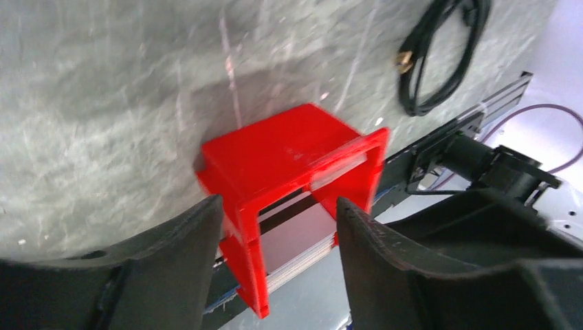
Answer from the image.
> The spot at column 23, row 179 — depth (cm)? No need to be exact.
16
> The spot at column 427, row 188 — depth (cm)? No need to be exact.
55
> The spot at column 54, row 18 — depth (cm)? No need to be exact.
13
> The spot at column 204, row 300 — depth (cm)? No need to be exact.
12
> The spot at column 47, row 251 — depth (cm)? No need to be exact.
19
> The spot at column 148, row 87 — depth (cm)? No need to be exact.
17
